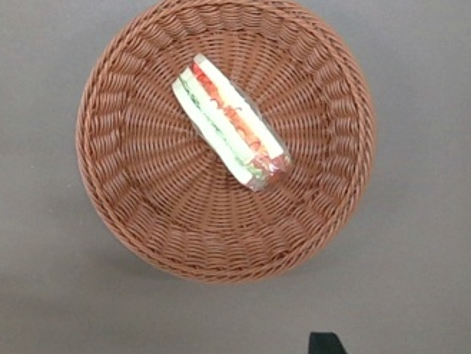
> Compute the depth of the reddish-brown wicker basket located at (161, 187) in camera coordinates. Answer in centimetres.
59.9
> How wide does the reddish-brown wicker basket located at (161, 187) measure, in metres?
0.291
